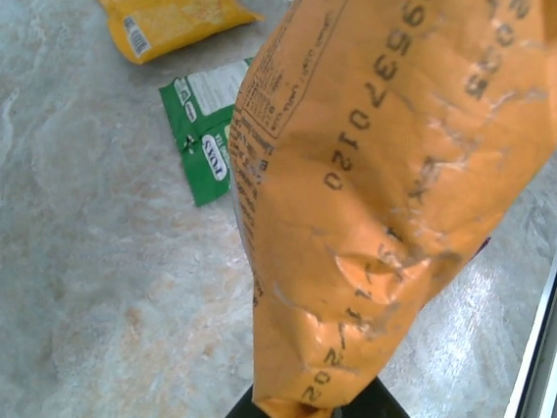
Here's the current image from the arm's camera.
For the orange snack packet at (397, 116) versus the yellow packet at (167, 5) in the camera frame, the vertical direction is down.
The vertical direction in the picture that takes the yellow packet at (167, 5) to the green packet at (199, 99) is down.
Horizontal move in the image needed to bring the green packet at (199, 99) to the orange snack packet at (397, 116): right.
Sideways direction for the yellow packet at (167, 5) to reach alignment with the gripper, in image terms: right.
toward the orange snack packet at (397, 116), the camera-relative depth direction for the green packet at (199, 99): closer
the depth move for the yellow packet at (167, 5) to reach the orange snack packet at (397, 116), relative to the camera, is closer
